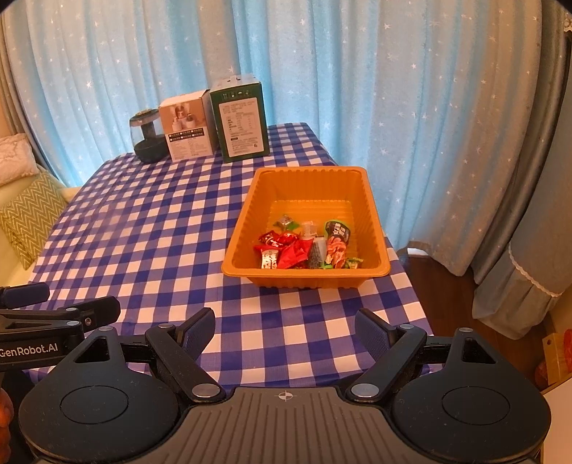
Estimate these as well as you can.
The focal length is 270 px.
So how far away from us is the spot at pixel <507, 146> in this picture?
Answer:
I'd say 75.2 centimetres.
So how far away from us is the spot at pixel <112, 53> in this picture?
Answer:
I'd say 76.4 centimetres.
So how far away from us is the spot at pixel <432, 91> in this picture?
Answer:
I'd say 76.6 centimetres.
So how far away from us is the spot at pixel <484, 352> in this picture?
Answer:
I'd say 6.2 centimetres.
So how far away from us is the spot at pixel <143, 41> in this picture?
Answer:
I'd say 74.2 centimetres.
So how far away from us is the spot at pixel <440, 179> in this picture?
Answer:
I'd say 103.4 centimetres.
